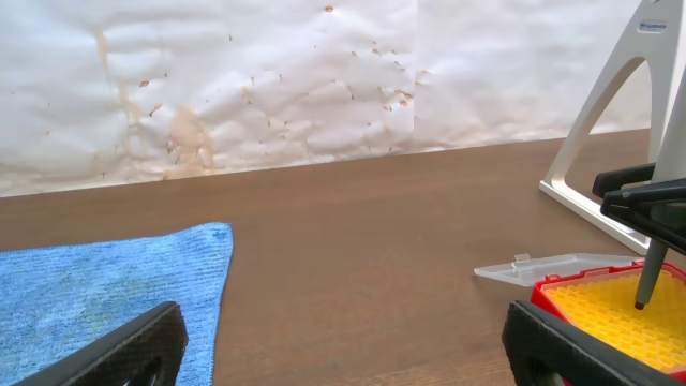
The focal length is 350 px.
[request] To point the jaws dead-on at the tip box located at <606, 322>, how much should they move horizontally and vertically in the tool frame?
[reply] Approximately 17.8 centimetres right and 10.9 centimetres down.
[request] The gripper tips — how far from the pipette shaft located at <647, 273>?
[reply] Close to 26.2 centimetres.
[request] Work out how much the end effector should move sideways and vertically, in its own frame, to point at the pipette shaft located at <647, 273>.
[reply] Move 20.9 centimetres right and 8.2 centimetres down.
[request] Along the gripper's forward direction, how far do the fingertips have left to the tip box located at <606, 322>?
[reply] 11.3 centimetres along the approach axis.
